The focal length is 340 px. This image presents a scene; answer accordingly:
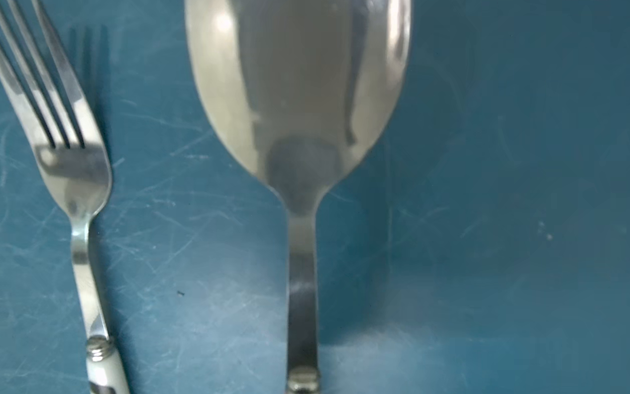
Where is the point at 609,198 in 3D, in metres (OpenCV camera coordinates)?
(0.083, 0.001, 0.100)

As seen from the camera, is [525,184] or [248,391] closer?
[525,184]

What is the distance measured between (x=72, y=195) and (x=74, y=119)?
0.023 metres

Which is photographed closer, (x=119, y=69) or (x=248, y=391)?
(x=119, y=69)

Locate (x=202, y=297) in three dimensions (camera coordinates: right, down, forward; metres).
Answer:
(-0.040, 0.033, 0.114)

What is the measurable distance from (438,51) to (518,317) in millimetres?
80

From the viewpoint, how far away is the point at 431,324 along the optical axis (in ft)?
0.365

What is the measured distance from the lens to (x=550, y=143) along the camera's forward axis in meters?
0.098

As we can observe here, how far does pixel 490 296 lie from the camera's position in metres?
0.108

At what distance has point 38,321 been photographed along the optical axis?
120 mm

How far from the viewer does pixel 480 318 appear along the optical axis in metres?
0.110

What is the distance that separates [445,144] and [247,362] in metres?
0.096

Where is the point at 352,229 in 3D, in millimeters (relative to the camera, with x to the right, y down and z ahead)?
(12, 10, 106)

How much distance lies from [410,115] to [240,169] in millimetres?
51

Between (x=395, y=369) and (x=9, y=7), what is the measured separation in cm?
15.9

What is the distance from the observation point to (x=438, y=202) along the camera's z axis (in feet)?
0.337

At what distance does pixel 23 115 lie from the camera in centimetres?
10.1

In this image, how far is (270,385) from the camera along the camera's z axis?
120mm

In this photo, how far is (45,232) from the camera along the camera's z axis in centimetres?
11.2
